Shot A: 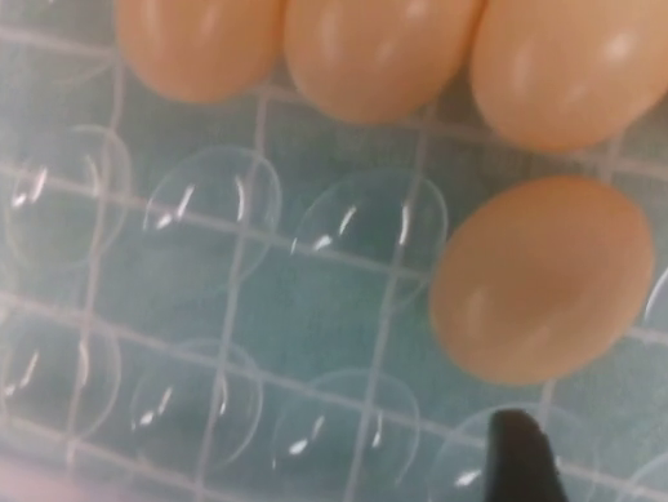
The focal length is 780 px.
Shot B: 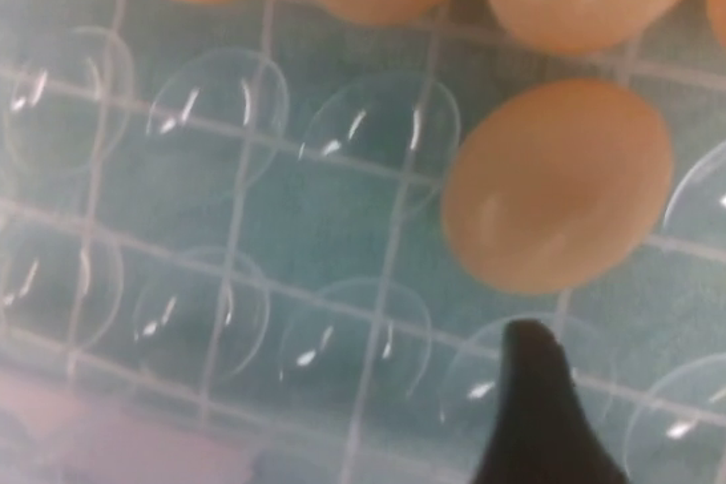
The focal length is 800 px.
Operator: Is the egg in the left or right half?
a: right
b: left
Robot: a: right
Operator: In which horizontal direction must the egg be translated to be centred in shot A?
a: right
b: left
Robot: b: left
